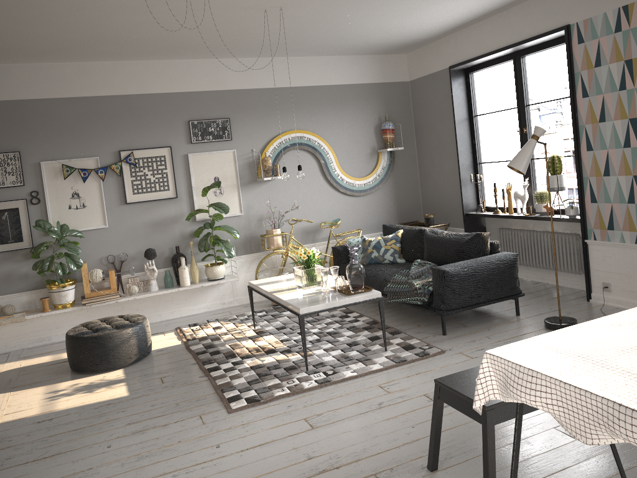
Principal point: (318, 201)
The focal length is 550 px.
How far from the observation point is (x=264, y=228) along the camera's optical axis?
6889 millimetres

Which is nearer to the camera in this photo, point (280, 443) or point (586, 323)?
point (586, 323)

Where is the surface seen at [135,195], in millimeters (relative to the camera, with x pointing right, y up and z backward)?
(-2079, 71, -6266)

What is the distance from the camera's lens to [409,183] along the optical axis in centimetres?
770

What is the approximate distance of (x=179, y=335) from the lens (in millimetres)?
5655

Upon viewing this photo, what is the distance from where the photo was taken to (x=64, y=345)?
5.77 meters

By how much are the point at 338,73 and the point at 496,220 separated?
2.77 metres

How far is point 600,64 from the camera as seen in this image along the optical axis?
4.89 metres

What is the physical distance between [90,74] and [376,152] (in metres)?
3.67

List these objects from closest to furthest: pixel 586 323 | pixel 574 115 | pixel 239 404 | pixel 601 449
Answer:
pixel 586 323 → pixel 601 449 → pixel 239 404 → pixel 574 115

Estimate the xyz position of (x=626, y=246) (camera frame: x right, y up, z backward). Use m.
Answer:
(2.72, -0.40, -4.86)

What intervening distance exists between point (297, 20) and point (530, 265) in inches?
147

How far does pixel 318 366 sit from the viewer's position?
428cm

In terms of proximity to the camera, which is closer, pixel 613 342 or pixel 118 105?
pixel 613 342

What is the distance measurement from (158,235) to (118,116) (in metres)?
1.43

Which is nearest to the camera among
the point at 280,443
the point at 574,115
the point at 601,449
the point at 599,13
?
the point at 601,449

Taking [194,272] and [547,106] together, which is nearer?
[194,272]

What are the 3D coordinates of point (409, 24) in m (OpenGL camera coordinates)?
(0.99, 1.93, -6.00)

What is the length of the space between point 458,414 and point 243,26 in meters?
3.93

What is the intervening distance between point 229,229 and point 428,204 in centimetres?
284

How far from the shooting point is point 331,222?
6.99 meters

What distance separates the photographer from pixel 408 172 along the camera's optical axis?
7697 mm

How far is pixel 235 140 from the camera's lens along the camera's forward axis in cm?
673
